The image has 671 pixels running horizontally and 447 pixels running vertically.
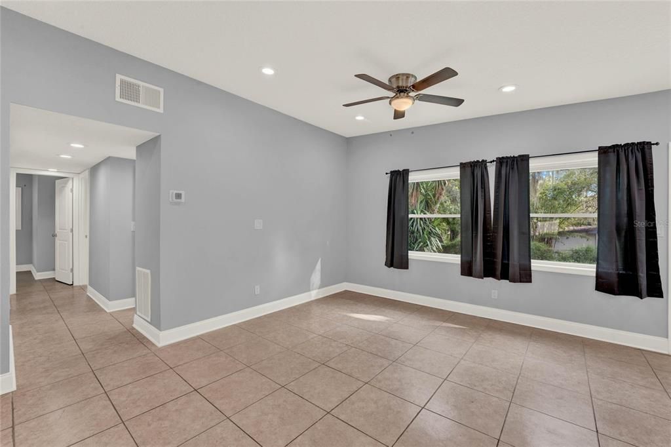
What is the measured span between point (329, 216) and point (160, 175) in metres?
2.90

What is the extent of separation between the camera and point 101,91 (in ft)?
9.12

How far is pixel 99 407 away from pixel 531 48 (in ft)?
14.8

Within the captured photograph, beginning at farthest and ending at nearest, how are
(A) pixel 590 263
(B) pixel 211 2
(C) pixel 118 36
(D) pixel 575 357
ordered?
(A) pixel 590 263 → (D) pixel 575 357 → (C) pixel 118 36 → (B) pixel 211 2

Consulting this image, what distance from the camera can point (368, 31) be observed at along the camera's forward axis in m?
2.49

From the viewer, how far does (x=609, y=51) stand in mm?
2676

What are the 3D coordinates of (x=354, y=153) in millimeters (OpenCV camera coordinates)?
(368, -1340, 5801)

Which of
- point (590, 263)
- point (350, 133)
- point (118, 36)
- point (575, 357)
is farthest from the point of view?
point (350, 133)

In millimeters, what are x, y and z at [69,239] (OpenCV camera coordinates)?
(-5180, 312, 5930)

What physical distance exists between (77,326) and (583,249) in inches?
255

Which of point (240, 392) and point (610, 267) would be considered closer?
point (240, 392)

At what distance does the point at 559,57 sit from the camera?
280 centimetres

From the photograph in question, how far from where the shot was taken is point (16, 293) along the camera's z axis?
5.32 m

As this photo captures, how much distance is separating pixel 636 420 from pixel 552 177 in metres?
2.89

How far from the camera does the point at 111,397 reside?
2.35 m

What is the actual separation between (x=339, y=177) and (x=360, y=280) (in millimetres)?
1976

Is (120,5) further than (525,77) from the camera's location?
No

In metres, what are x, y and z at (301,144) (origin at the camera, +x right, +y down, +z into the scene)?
(-0.54, -1.27, 4.91)

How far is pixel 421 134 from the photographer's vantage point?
5.00 metres

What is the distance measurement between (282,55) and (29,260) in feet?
29.1

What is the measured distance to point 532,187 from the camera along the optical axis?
13.8 feet

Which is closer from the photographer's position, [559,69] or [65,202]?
[559,69]

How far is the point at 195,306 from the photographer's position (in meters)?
3.57
